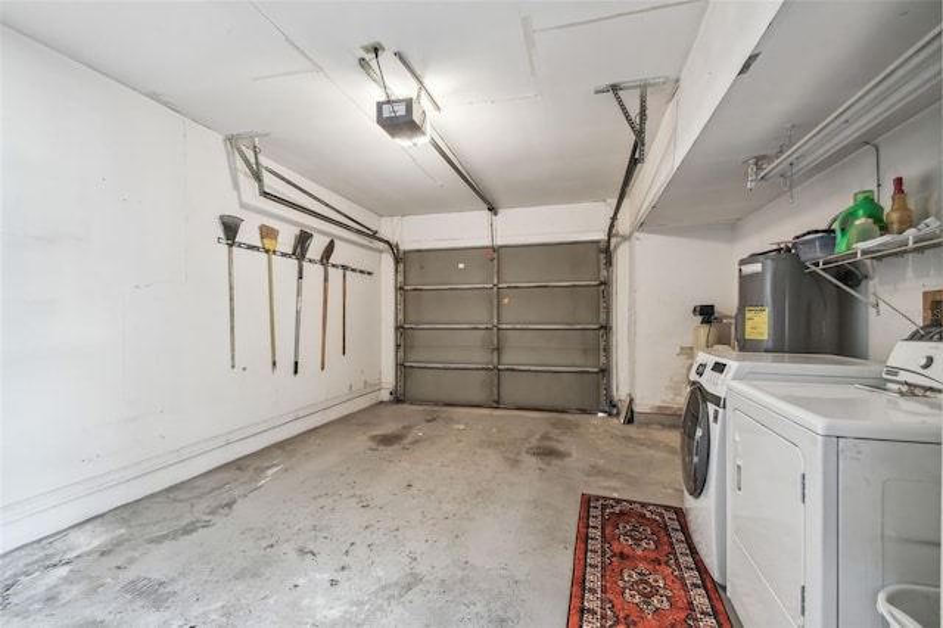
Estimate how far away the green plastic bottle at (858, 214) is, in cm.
172.7
